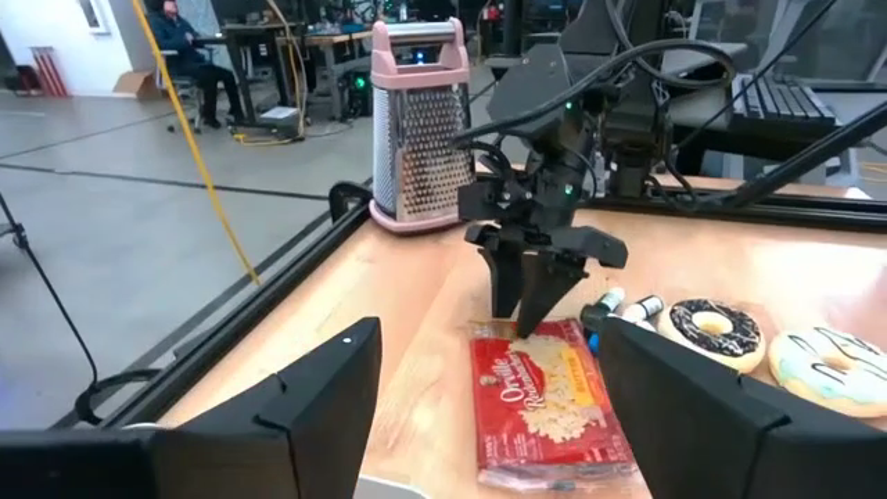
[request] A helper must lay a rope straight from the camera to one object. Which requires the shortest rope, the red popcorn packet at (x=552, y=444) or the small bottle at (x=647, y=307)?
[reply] The red popcorn packet
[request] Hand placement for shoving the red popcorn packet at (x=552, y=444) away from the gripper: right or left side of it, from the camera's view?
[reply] Left
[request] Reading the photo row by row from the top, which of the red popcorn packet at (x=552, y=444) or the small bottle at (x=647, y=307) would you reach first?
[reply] The small bottle
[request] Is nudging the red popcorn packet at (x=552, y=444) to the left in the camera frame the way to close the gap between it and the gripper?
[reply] Yes
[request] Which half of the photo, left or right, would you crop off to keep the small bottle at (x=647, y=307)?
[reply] Left
